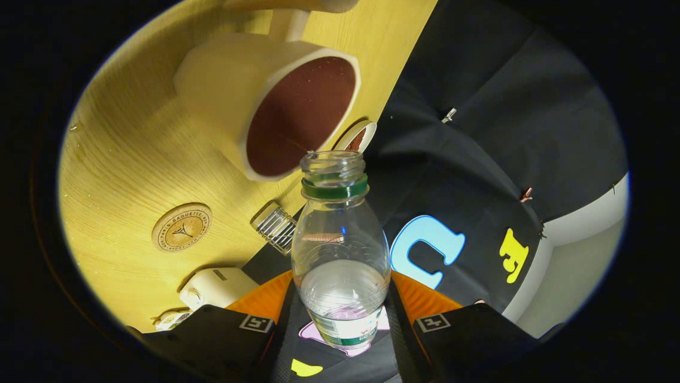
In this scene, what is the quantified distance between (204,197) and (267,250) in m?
0.460

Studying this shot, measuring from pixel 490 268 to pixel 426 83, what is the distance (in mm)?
1086

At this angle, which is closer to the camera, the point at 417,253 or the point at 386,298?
the point at 386,298

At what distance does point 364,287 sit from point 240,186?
23.2 cm

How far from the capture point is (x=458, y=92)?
707mm

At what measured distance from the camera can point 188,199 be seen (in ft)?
0.552

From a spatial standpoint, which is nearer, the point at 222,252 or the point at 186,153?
the point at 186,153

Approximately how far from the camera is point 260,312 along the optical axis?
0.251 ft

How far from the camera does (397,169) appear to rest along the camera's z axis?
2.541ft

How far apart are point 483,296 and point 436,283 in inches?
14.12

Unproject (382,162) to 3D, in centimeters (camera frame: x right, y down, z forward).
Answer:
(17.1, -13.4, 77.6)

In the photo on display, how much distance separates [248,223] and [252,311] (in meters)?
0.320

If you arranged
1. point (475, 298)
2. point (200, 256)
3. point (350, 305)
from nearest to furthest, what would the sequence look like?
1. point (350, 305)
2. point (200, 256)
3. point (475, 298)

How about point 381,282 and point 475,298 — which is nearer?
point 381,282

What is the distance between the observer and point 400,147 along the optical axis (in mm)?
830

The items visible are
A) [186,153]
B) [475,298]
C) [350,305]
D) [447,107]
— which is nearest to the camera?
[350,305]

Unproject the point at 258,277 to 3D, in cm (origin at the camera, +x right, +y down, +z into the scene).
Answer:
(-27.3, 32.7, 55.3)

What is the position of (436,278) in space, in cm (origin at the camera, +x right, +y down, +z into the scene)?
(37.4, 39.2, 63.3)

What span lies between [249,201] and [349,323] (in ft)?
0.904

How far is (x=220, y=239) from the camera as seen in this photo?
29.1 cm

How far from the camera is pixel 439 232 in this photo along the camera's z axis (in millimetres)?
697

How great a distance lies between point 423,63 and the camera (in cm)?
67.8

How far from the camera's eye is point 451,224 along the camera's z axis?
71.9 cm
